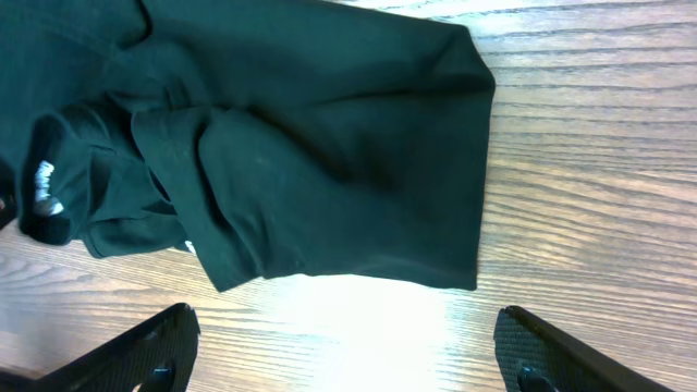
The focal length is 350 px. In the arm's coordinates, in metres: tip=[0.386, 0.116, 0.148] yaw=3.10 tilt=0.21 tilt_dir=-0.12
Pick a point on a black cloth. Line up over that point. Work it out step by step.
Black cloth: at (259, 129)
Where the gripper would land: (393, 162)
Gap right in the picture ≈ -0.080 m
Gap up in the picture ≈ 0.021 m
Picture right, in the arm's axes = (cos(yaw), sin(yaw)) = (cos(3.10), sin(3.10)) = (-0.999, 0.042)
Picture up, in the arm's axes = (-sin(yaw), cos(yaw)) = (-0.042, -0.999)
Move = gap right · picture right + gap up · picture up = -0.080 · (-0.999, 0.042) + 0.021 · (-0.042, -0.999) = (0.079, -0.024) m
Goal = tip + move = (0.386, 0.116) + (0.079, -0.024) = (0.465, 0.092) m
Length of the move = √(0.079² + (-0.024)²) = 0.083 m
Lined up before moving (within 0.02 m)? 0.083 ≥ 0.02, so no
